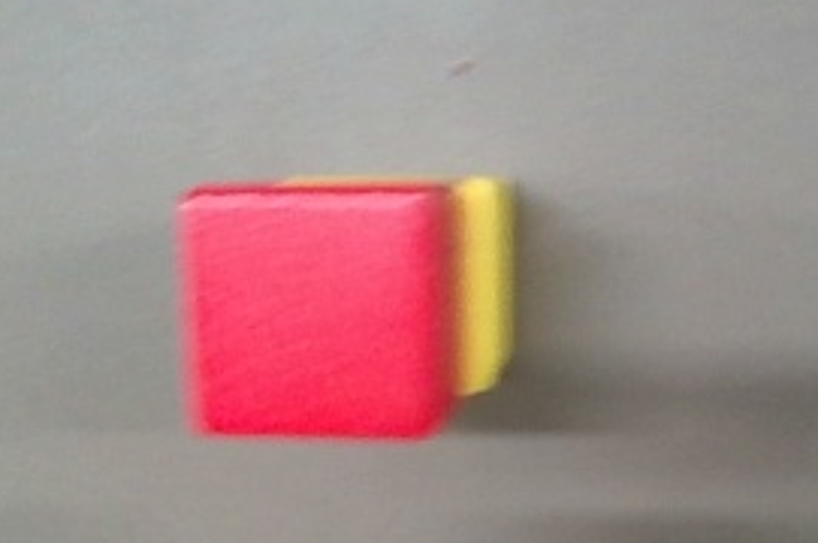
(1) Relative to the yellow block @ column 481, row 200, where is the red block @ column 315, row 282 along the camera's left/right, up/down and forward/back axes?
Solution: 3.1 cm to the left; 2.1 cm down; 4.6 cm back
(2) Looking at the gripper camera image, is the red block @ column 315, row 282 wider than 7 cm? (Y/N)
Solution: N
